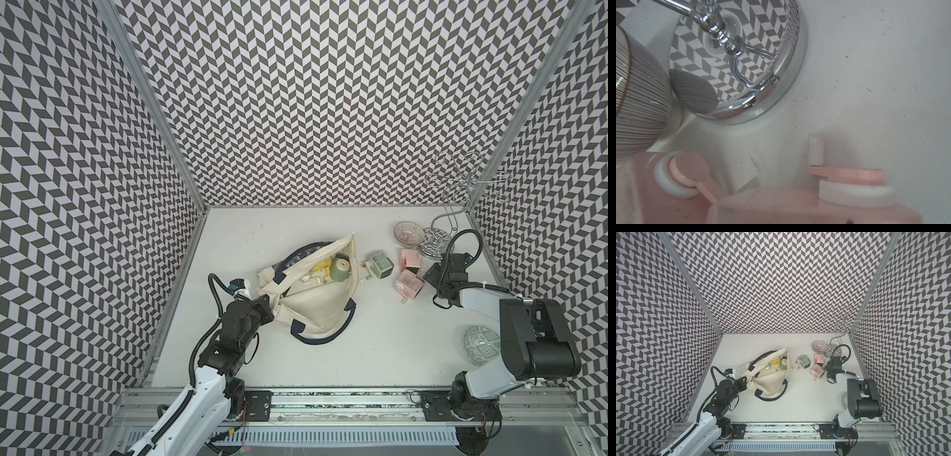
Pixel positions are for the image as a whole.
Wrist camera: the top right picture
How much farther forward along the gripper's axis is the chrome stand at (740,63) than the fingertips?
about 9.7 cm

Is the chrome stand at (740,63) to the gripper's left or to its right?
left

